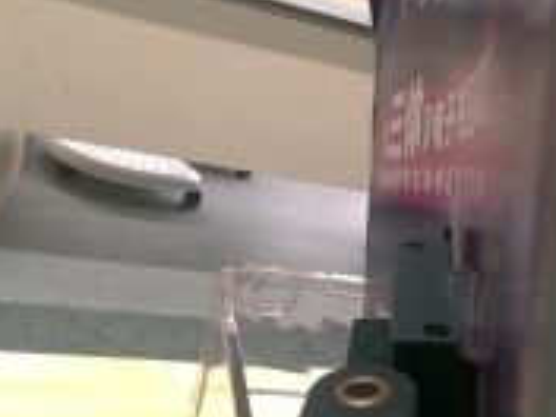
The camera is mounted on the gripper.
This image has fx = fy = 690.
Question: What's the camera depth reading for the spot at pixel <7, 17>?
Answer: 4.3 feet.

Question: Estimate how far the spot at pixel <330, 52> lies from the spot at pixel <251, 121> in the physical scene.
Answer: 0.7 feet.

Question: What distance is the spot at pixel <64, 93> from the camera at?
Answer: 4.5 feet.

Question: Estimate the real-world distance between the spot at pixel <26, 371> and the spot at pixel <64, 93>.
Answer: 3.6 feet.

